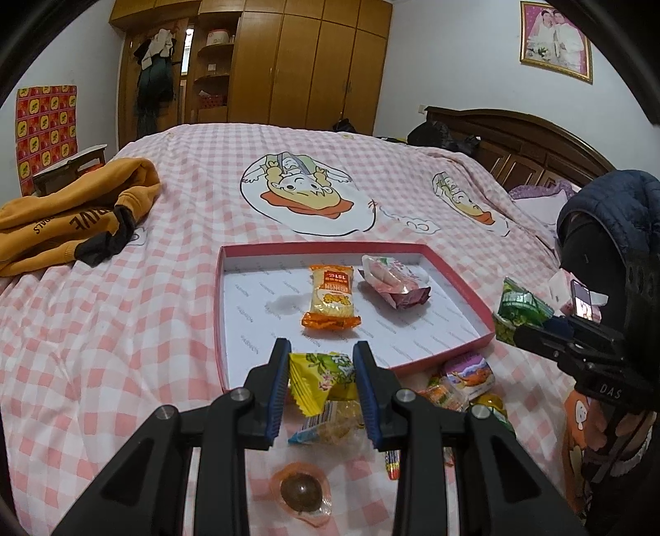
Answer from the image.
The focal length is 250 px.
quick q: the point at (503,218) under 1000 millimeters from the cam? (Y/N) Y
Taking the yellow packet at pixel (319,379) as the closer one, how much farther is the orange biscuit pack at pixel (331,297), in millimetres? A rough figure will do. 119
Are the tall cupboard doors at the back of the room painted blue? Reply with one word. No
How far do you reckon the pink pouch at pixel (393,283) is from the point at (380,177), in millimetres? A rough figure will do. 497
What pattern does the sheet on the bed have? It has a pink and white checked pattern with cartoon duck faces on it.
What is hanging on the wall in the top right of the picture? It is a framed photo of people dressed in white.
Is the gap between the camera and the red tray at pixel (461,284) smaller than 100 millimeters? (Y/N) N
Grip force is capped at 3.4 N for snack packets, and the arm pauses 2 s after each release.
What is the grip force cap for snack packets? The grip force cap is 3.4 N.
